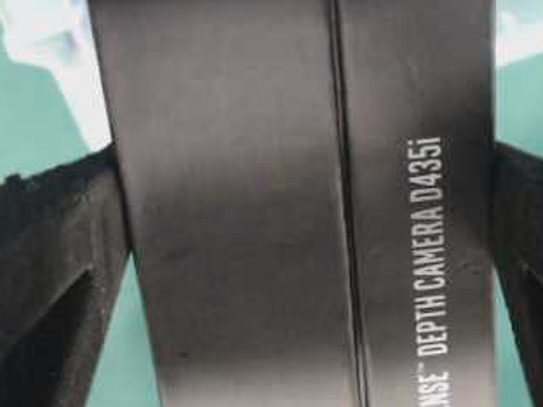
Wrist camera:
For this image, determine the depth of the point at (462, 287). In inches, please. No need to be exact.
Answer: 6
Could you estimate how far the point at (481, 202) is from the camera? In inches, please. No need to be exact.
Answer: 6
the point at (54, 94) further than 42 inches from cam
Reply YES or NO.
Answer: NO.
Estimate depth: the point at (157, 2). In inches, please. No need to be exact.
Answer: 6
Could you work out the distance between the point at (338, 25) and the point at (157, 2)? In inches, please. No need to be exact.
Answer: 1
What distance is the point at (80, 386) from the camera at? In inches, please. No need to be exact.
Answer: 6
